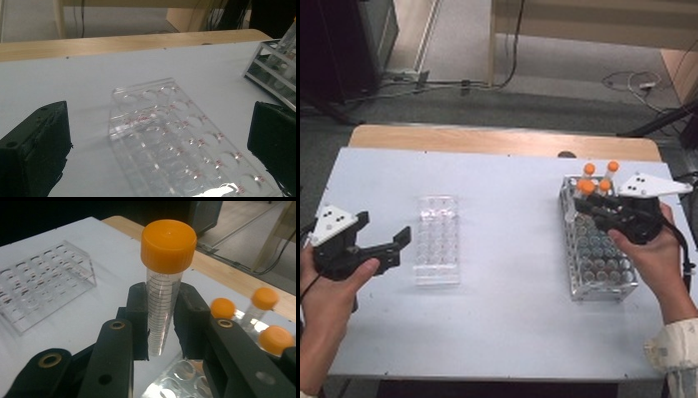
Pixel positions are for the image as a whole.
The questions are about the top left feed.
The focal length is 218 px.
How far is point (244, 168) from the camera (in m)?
0.185
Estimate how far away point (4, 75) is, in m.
0.325
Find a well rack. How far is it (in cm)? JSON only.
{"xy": [184, 149], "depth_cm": 19.0}
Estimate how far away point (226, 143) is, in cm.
20.2
